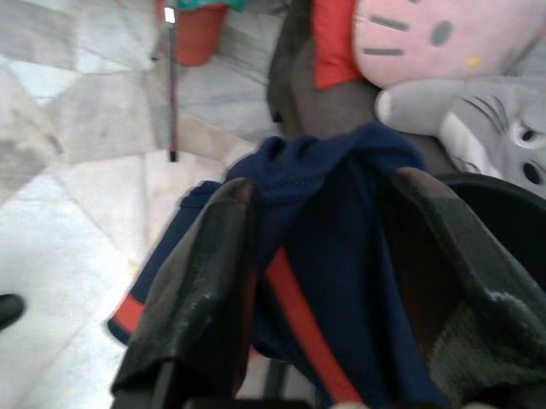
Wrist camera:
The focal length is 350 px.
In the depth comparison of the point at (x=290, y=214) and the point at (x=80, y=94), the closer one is the point at (x=290, y=214).
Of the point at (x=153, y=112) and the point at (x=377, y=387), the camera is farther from the point at (x=153, y=112).
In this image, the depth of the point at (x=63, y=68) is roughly 40.2 in.
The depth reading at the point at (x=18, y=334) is 27.8 in.
